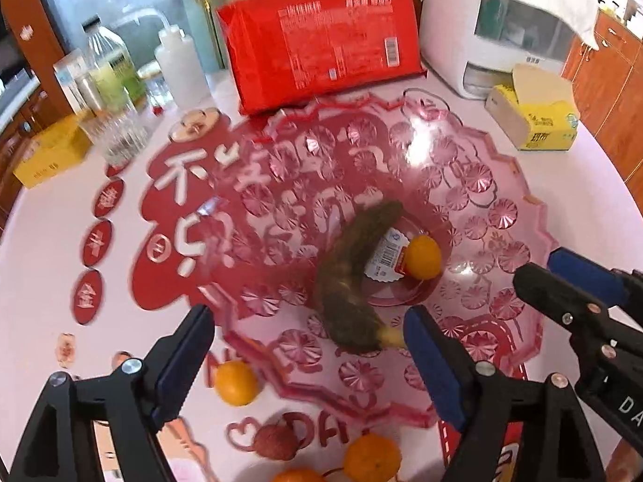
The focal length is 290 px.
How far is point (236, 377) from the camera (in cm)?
17.6
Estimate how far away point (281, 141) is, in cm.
25.0
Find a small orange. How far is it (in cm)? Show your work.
Location: (422, 257)
Edge pixels: (418, 281), (427, 235)
Size in pixels = √((427 - 418)² + (281 - 235)²) = 47 px
Real size ≈ 3.8 cm
Distance from the camera = focal length · real size / size in pixels = 290 · 3.8 / 47 = 23.4 cm
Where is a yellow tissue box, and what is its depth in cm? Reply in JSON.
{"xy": [534, 122], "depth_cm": 26.6}
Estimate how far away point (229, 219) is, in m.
0.204
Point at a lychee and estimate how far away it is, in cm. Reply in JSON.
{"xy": [276, 443], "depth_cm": 15.4}
